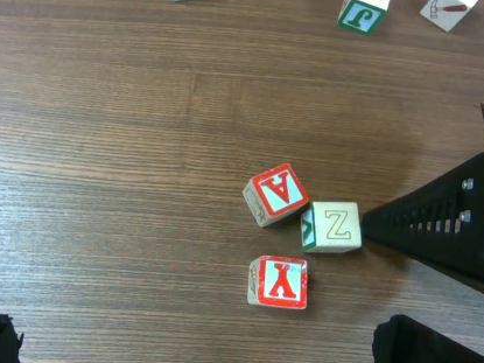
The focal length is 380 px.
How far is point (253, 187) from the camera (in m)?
0.246
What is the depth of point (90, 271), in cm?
25.1
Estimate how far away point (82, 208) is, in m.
0.263
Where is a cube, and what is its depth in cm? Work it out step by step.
Location: (276, 290)
Edge pixels: (276, 306), (279, 257)
Span in the image = √((279 − 276)² + (306 − 257)²) = 49 px
True span ≈ 2.9 cm
Distance = focal length × true span ÷ span in the image = 380 × 2.9 ÷ 49 = 22.5 cm
